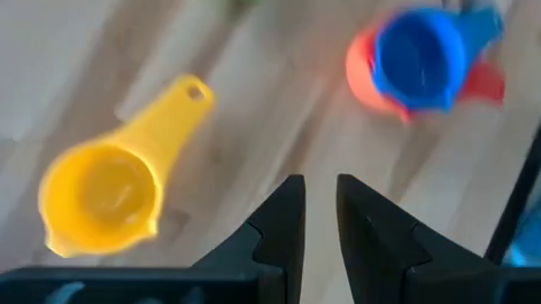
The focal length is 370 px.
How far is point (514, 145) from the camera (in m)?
0.38
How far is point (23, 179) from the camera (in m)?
0.26
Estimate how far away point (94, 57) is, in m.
0.28
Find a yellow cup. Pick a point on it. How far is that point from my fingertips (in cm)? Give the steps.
Where the fingertips would meet: at (325, 193), depth ≈ 11.0 cm
Yellow cup: at (103, 197), depth ≈ 27.3 cm
Ahead = object depth − fingertip depth = 27.3 − 11.0 = 16.3 cm
Right of the fingertips ≈ -14.8 cm
Down from the fingertips ≈ 3.2 cm
Straight-line distance = √(ahead² + right² + down²) = √(16.3² + (-14.8)² + 3.2²) = 22.2 cm
